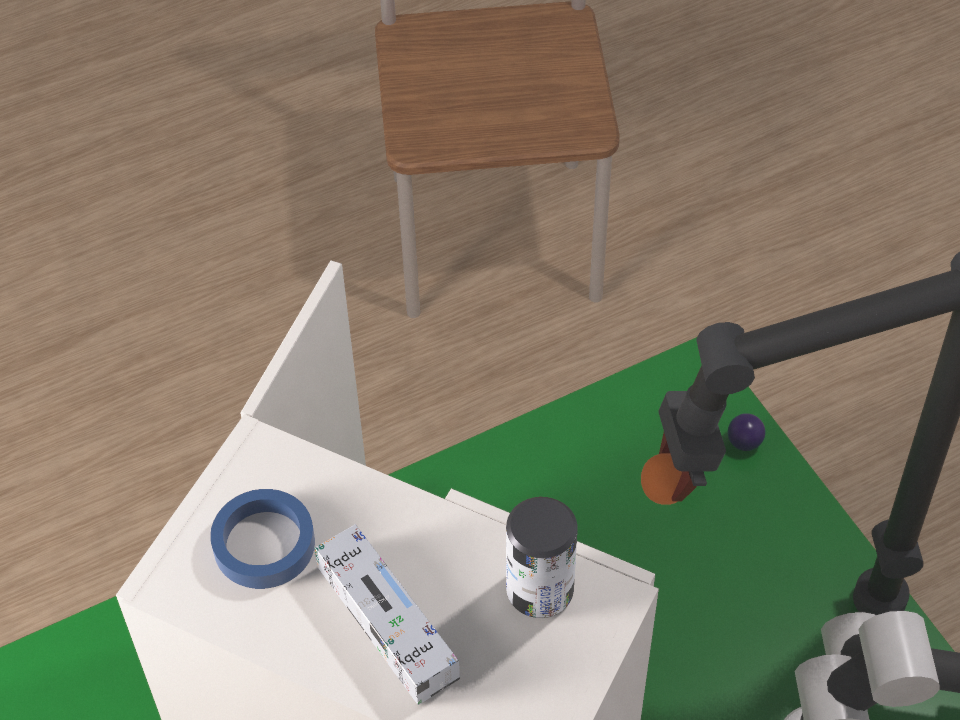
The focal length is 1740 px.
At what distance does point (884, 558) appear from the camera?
2.345 m

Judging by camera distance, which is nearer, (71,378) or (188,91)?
(71,378)

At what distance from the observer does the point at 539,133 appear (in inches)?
128.58

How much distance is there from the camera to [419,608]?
1691mm

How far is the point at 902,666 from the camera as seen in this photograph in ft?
6.866

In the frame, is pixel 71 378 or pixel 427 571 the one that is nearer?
pixel 427 571

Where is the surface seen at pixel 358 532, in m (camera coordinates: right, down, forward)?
(-0.119, 0.168, 1.698)

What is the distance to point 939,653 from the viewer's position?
228.1 cm

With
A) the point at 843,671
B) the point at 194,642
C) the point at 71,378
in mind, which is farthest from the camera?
the point at 71,378

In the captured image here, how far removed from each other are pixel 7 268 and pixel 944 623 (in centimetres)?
203.3

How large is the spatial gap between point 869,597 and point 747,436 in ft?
1.005

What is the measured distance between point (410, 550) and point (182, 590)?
22.7cm

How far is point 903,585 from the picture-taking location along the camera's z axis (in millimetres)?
2461

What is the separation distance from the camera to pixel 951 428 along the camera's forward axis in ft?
6.915

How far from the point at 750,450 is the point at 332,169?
1528 mm

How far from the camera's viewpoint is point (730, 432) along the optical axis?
2619 millimetres

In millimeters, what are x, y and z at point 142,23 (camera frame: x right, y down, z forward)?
(-803, -801, 4140)

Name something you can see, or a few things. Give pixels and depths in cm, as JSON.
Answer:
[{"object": "can", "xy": [540, 556], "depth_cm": 158.7}]
